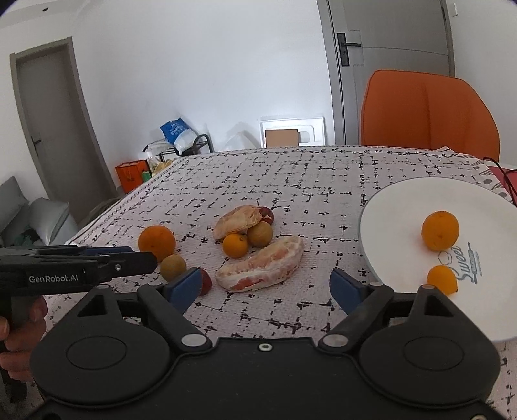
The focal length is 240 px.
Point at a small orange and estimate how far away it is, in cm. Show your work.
Position in the image: (235, 246)
Edges: (222, 248), (247, 243)
Apparent span = √((247 - 222)² + (248 - 243)²) = 25 px
True span ≈ 2.6 cm
Depth = focal length × true span / apparent span = 240 × 2.6 / 25 = 25.0 cm
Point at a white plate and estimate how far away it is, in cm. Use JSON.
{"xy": [403, 207], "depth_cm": 22.0}
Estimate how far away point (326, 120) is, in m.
1.538
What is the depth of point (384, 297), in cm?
7.8
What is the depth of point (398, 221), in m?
0.212
